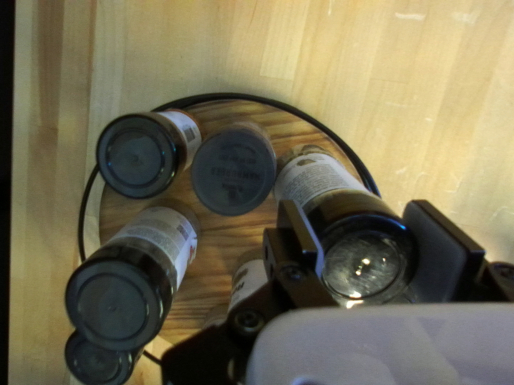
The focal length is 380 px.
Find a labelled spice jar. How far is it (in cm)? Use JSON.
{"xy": [150, 140], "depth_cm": 19.0}
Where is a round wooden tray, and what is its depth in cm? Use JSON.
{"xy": [230, 235], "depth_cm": 30.9}
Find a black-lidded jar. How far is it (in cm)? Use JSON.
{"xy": [366, 266], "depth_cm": 14.5}
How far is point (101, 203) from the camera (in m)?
0.32
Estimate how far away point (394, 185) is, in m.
0.30
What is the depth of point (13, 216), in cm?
36.6
